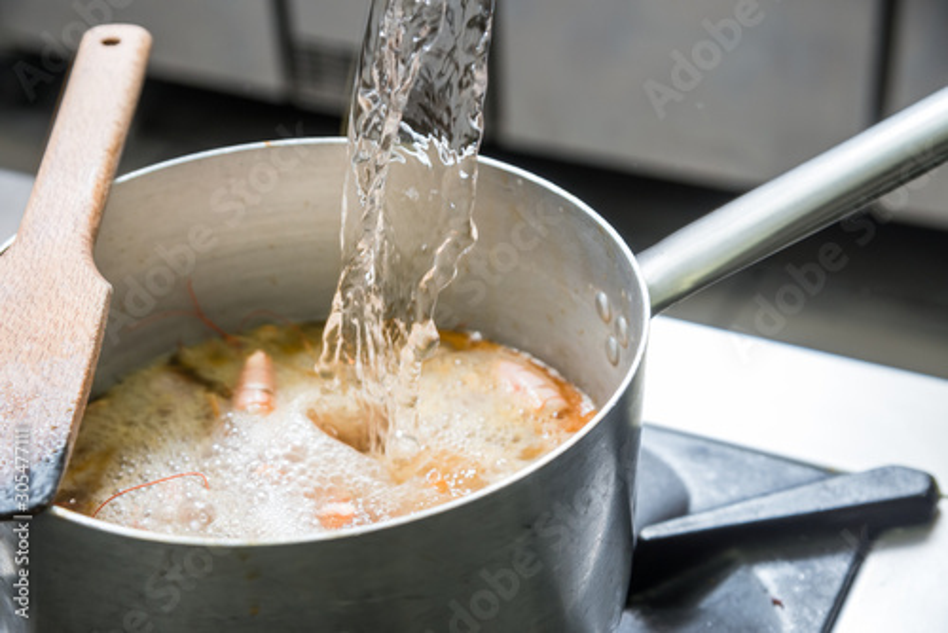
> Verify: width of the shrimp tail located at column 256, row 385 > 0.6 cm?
Yes.
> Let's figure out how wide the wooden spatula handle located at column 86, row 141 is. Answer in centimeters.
2.6 cm.
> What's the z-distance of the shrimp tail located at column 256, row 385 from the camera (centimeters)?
78.4 cm.
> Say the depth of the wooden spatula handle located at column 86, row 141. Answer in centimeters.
70.2 cm.
